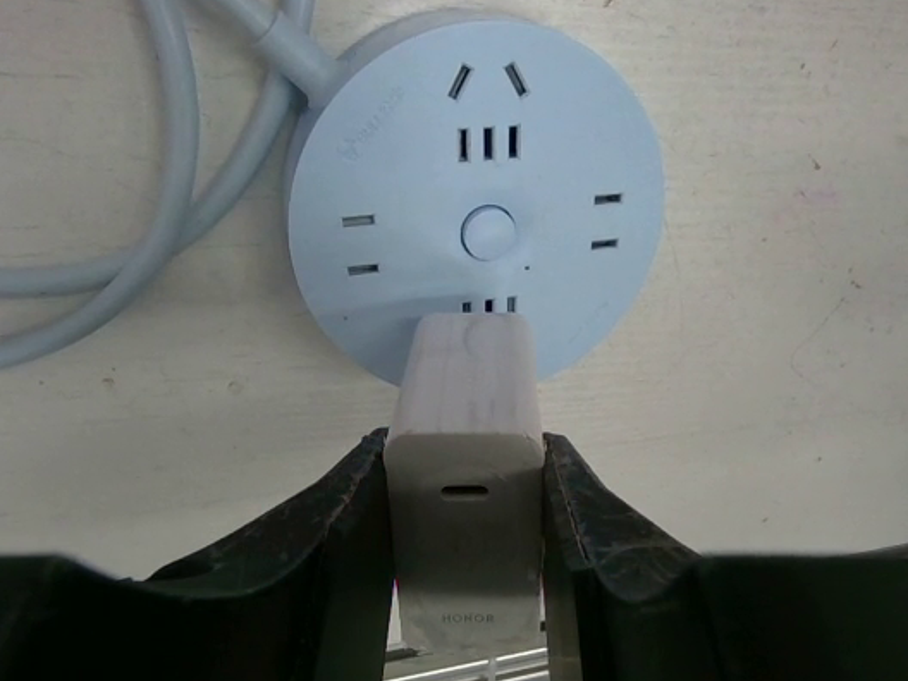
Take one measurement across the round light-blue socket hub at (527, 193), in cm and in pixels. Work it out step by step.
Physical size ≈ 9.8 cm
Edges: (290, 202), (663, 189)
Apparent size = sqrt((663 - 290)^2 + (202 - 189)^2) = 373 px
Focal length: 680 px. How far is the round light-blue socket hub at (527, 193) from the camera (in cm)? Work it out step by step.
Distance from the camera = focal length * physical size / apparent size = 680 * 9.8 / 373 = 17.9 cm
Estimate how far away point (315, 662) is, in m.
0.081
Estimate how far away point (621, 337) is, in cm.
24.1
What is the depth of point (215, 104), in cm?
16.9
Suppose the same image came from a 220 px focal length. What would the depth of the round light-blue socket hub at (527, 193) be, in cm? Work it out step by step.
Distance from the camera = focal length * physical size / apparent size = 220 * 9.8 / 373 = 5.8 cm
